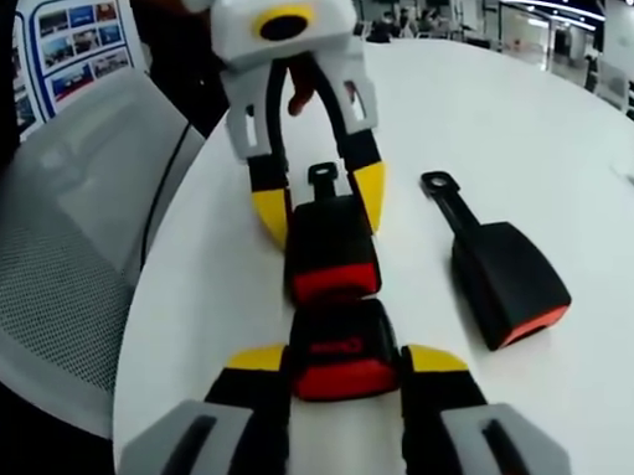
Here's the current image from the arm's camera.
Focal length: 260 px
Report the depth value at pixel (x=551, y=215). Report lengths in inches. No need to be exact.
about 6 inches
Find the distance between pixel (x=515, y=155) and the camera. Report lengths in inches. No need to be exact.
about 9 inches
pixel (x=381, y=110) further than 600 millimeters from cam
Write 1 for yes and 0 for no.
0
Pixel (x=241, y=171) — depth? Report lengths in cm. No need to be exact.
about 28 centimeters
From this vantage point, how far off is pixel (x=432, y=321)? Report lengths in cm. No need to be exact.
about 13 centimeters
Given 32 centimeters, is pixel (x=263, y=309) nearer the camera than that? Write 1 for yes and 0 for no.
1
